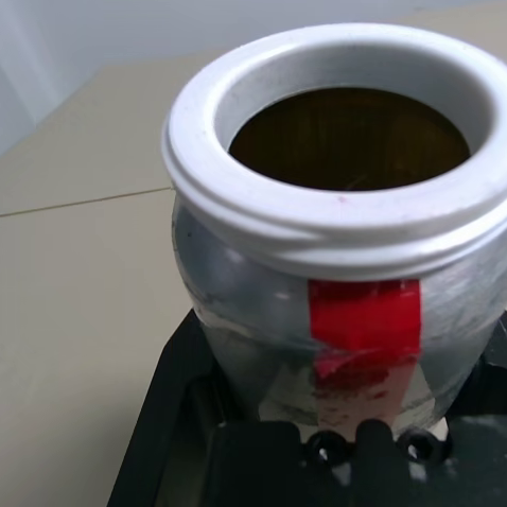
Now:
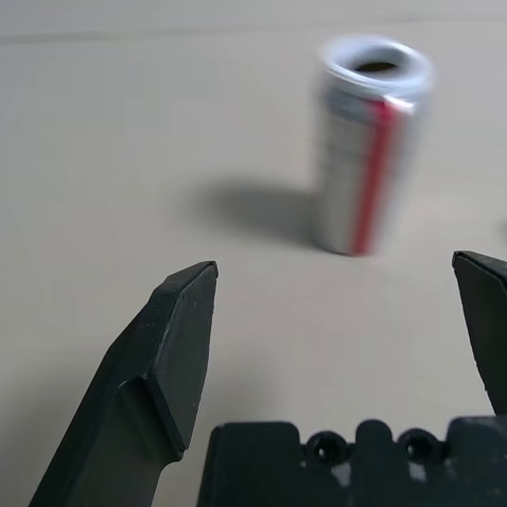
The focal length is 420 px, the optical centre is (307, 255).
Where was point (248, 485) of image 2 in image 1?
on the gripper
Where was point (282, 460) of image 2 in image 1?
on the gripper
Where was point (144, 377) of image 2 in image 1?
on the gripper
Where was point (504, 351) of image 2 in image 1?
on the gripper
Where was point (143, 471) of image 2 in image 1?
on the gripper
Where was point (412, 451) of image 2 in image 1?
on the gripper
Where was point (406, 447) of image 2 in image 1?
on the gripper
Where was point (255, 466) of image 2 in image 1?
on the gripper
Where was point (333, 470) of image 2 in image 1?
on the gripper
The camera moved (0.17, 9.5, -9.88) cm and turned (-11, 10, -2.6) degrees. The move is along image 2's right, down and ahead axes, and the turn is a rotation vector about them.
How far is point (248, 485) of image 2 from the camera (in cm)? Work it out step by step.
In image 1: it moves with the camera, so can't triangulate
Depth ≈ 5.7 cm
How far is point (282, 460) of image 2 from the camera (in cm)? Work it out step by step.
In image 1: it moves with the camera, so can't triangulate
Depth ≈ 6.0 cm
